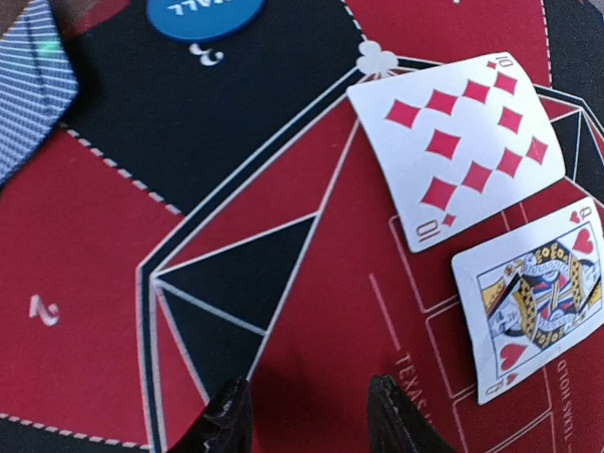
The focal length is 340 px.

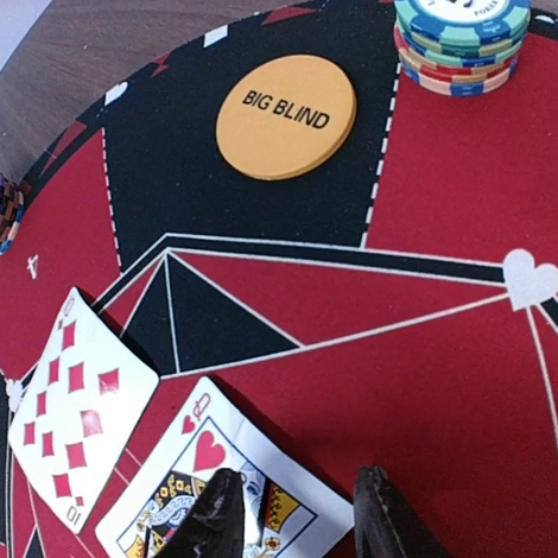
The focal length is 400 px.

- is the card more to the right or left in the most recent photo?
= left
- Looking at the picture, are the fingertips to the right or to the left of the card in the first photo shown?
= left
